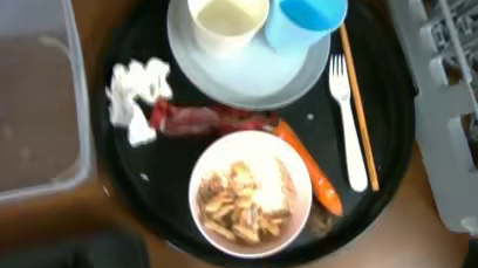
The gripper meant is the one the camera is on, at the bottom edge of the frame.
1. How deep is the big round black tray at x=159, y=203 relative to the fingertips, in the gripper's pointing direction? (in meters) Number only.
0.239
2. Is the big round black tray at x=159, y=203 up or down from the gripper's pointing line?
down
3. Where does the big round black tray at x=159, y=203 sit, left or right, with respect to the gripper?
left
